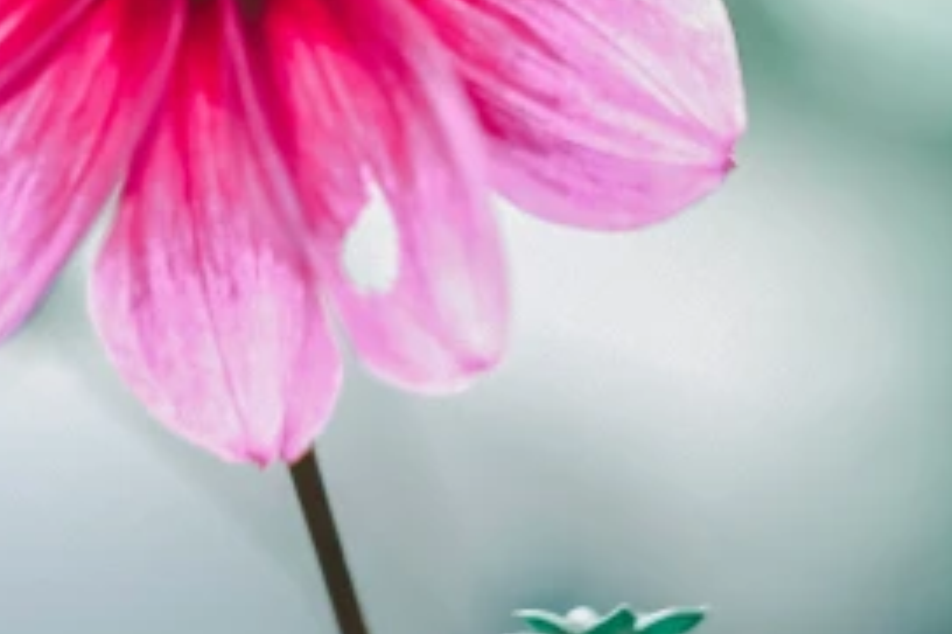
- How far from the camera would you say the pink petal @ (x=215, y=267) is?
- 244mm
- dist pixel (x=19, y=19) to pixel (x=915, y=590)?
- 133mm
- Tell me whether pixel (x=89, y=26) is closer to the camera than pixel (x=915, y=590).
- Yes
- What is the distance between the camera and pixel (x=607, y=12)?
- 247mm
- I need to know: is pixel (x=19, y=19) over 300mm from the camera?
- No
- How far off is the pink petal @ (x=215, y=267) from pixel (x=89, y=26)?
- 21mm
